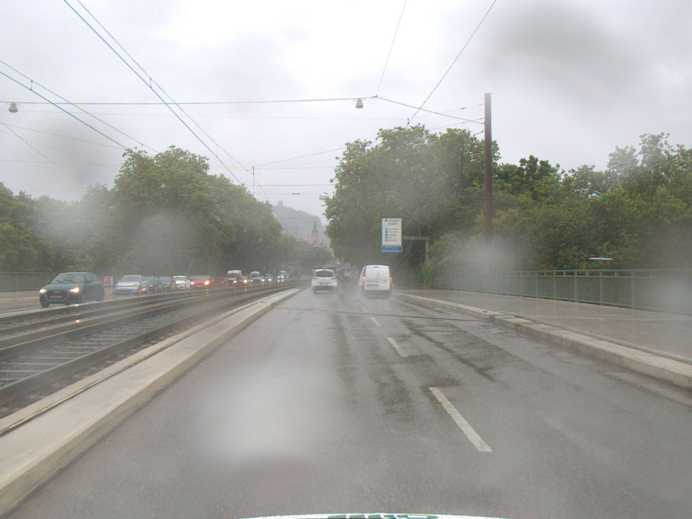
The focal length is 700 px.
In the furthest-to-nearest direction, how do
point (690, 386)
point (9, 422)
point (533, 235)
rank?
1. point (533, 235)
2. point (690, 386)
3. point (9, 422)

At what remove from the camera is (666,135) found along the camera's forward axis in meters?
52.9

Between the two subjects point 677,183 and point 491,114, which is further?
point 677,183

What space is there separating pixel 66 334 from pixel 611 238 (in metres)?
44.3

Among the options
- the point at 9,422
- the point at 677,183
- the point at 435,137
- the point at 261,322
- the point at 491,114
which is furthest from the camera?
the point at 435,137

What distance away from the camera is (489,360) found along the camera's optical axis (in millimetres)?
11076

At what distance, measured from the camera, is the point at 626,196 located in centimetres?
5172

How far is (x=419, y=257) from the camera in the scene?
226 feet

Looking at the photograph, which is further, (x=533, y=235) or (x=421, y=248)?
(x=421, y=248)

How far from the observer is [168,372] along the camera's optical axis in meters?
8.56

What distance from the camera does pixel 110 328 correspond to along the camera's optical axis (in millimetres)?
15194

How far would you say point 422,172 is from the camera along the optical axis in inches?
2572

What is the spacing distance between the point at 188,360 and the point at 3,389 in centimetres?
239

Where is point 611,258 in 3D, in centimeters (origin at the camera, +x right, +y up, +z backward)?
(1675, 4, -4409)

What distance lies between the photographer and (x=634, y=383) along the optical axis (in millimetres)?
8933

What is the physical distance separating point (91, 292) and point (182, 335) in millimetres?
19166

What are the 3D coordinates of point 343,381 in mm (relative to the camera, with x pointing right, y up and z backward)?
(-27, -1472, -8869)

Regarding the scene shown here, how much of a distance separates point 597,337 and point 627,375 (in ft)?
11.0

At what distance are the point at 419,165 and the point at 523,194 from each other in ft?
33.6

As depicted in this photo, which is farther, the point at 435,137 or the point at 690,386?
the point at 435,137

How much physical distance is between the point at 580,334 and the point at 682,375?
423 centimetres

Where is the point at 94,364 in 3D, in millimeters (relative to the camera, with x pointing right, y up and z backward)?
(-3459, -1373, -9601)

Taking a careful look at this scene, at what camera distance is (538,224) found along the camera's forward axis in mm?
48582
